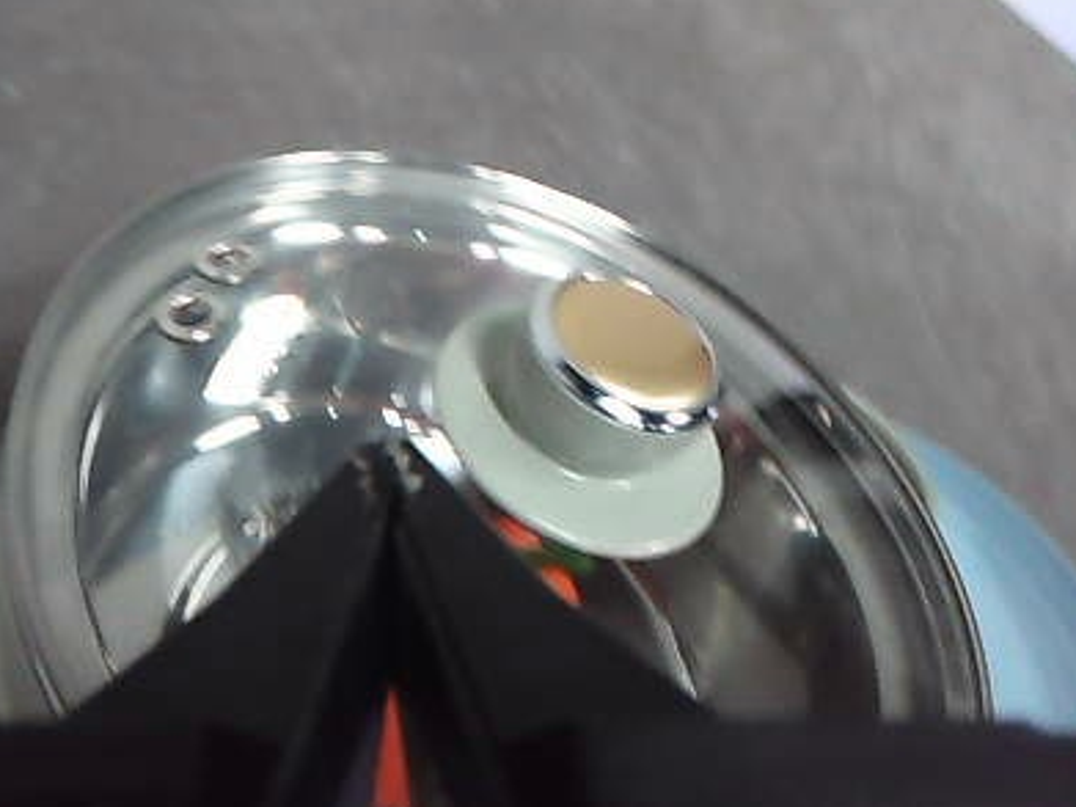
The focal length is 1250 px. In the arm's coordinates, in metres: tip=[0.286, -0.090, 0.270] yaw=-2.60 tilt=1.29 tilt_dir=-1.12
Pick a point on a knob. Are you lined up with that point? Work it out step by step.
Knob: at (601, 397)
Spot straight below the gripper: below the picture
Gap right in the picture ~ 0.065 m
Gap up in the picture ~ 0.090 m
Picture right, in the arm's axes = (cos(yaw), sin(yaw)) = (cos(-2.60), sin(-2.60)) = (-0.857, -0.516)
Picture up, in the arm's axes = (-sin(yaw), cos(yaw)) = (0.516, -0.857)
Move = gap right * picture right + gap up * picture up = 0.065 * (-0.857, -0.516) + 0.090 * (0.516, -0.857) = (-0.009, -0.111) m
Goal = tip + move = (0.286, -0.090) + (-0.009, -0.111) = (0.277, -0.201) m
Distance to move = sqrt((-0.009)**2 + (-0.111)**2) = 0.111 m
Lined up (within 0.02 m)? 0.111 >= 0.02, so no
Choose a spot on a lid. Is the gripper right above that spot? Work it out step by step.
Lid: at (287, 367)
Spot straight below the gripper: below the picture
Gap right in the picture ~ 0.018 m
Gap up in the picture ~ 0.171 m
Picture right, in the arm's axes = (cos(yaw), sin(yaw)) = (cos(-2.60), sin(-2.60)) = (-0.857, -0.516)
Picture up, in the arm's axes = (-sin(yaw), cos(yaw)) = (0.516, -0.857)
Move = gap right * picture right + gap up * picture up = 0.018 * (-0.857, -0.516) + 0.171 * (0.516, -0.857) = (0.073, -0.156) m
Goal = tip + move = (0.286, -0.090) + (0.073, -0.156) = (0.359, -0.246) m
Distance to move = sqrt(0.073**2 + (-0.156)**2) = 0.172 m
Lined up (within 0.02 m)? 0.172 >= 0.02, so no
